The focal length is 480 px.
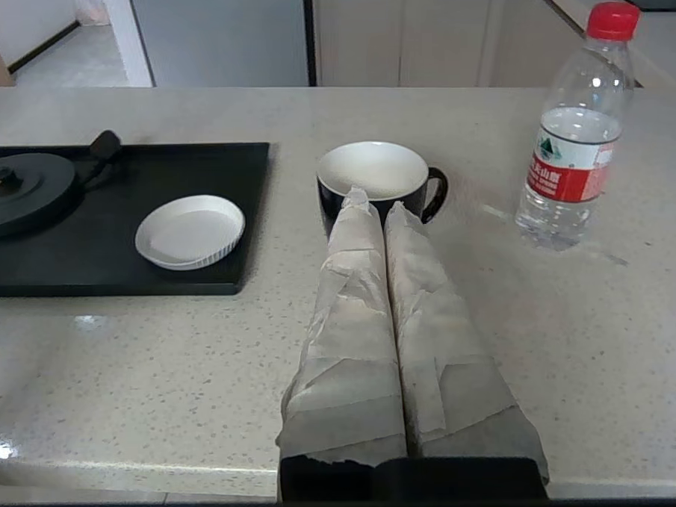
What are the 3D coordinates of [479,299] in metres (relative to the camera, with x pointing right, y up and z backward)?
(0.120, -0.039, -0.409)

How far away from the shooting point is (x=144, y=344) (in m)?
0.380

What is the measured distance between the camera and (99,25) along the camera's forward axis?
3134 millimetres

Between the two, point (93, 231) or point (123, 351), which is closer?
point (123, 351)

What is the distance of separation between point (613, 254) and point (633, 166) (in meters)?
0.165

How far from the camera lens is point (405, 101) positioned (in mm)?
668

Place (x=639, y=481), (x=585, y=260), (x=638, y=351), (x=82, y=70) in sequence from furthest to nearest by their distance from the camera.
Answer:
(x=82, y=70) > (x=585, y=260) > (x=638, y=351) > (x=639, y=481)

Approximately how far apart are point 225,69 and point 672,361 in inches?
67.63

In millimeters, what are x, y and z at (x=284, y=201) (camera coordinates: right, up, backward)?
(-57, 55, -515)

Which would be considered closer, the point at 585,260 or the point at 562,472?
the point at 562,472

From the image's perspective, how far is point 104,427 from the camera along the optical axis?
1.080ft

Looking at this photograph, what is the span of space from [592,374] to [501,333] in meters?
0.070

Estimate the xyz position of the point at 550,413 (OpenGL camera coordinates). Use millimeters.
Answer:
(147, -111, -331)

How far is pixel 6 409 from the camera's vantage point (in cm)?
34.0

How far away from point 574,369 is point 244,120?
491 mm

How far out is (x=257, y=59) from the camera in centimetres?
170.9

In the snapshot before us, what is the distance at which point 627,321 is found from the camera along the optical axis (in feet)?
1.270

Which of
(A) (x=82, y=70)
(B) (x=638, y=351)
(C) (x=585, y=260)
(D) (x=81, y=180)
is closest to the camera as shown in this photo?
(B) (x=638, y=351)

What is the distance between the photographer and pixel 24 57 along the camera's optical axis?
9.044 ft

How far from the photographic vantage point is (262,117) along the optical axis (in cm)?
64.7

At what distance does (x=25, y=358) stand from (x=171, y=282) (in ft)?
0.402

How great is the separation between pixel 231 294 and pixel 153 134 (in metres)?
0.313

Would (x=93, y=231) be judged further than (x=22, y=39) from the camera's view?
No
